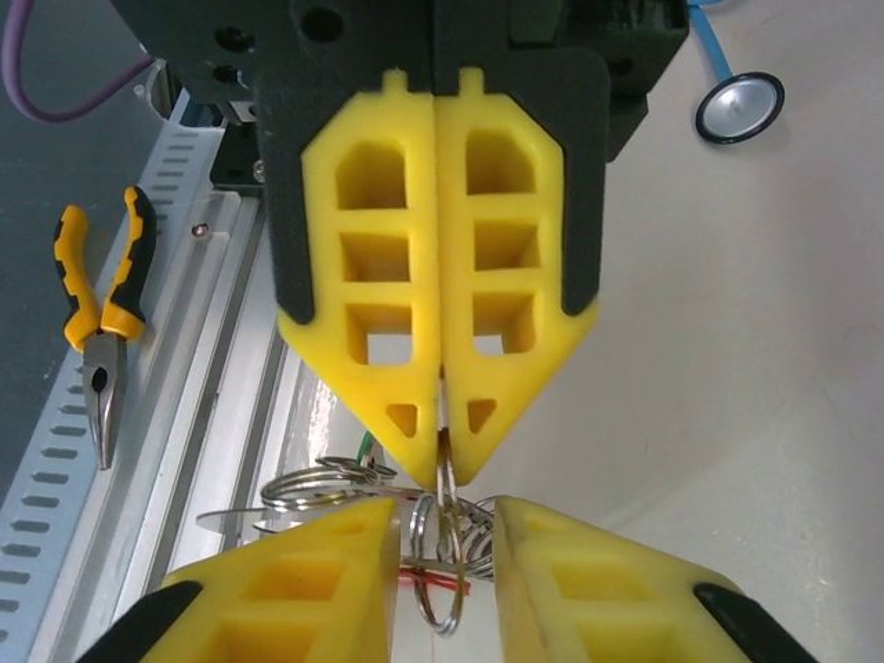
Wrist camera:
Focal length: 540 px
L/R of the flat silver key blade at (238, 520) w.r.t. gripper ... left
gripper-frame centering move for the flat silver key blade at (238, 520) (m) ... left by 0.093, down by 0.112
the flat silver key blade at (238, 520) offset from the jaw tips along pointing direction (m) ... 0.109
